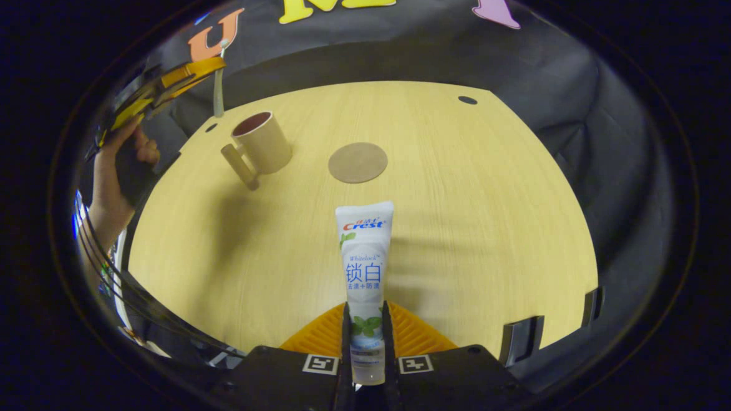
Can you measure the toothpaste seen at [364, 254] to the coaster seen at [357, 162]? [centimetres] Round it.
20 cm
Can you see whether the coaster seen at [357, 162] or the desk seen at [481, 204] is farther from the camera?
the coaster
Check which of the cup seen at [261, 141] and the toothpaste seen at [364, 254] is farther from the camera.
the cup
between the spot at pixel [479, 257] and the spot at pixel [510, 147] which is further from camera
the spot at pixel [510, 147]
what is distance of the spot at pixel [307, 300] to the camera
[centimetres] Round it.
19 cm
Is the spot at pixel [275, 225] more in the foreground than the spot at pixel [369, 85]? (Y/N)
Y
What distance separates the spot at pixel [300, 93] from the camera? [centimetres] Round it.
51 cm
Next, the distance between the desk seen at [481, 204] and the cup seen at [261, 141]. [centimetres] Round it.
32 cm
